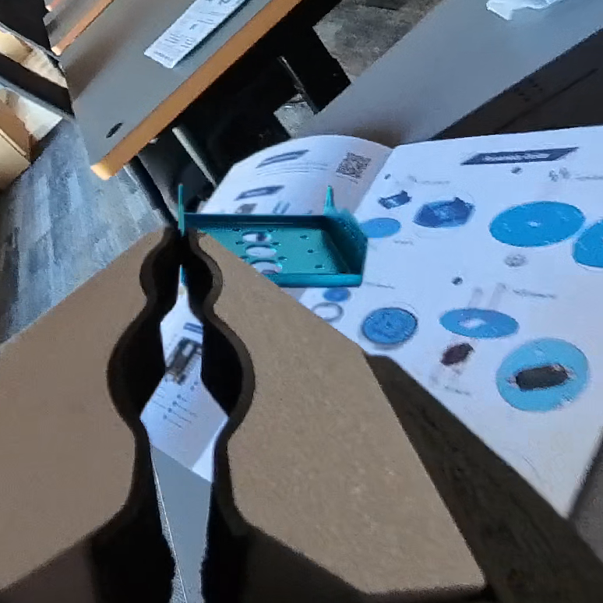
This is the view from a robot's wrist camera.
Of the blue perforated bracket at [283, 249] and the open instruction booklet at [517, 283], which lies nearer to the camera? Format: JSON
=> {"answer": "blue perforated bracket"}
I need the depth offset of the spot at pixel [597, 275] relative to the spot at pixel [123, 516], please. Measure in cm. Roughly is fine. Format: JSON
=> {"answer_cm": 27}
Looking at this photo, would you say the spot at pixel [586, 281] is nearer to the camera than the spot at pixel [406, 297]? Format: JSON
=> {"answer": true}
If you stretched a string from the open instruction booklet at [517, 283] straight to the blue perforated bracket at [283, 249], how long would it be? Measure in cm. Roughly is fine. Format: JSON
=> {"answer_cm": 24}
